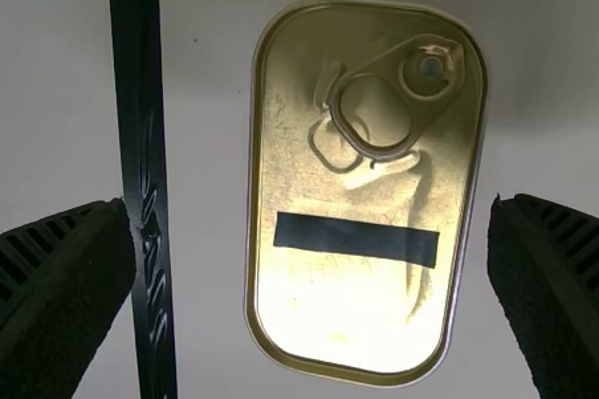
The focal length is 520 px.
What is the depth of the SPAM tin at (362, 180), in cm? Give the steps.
Actual span ≈ 10.0 cm
Opposite edges: (348, 379), (375, 2)
Span in the image = √((375 - 348)² + (379 - 2)²) = 378 px
Depth = focal length · actual span / span in the image = 520 · 10.0 / 378 = 13.8 cm
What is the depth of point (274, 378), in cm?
21.2
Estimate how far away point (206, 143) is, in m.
0.187
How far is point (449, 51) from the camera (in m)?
0.118
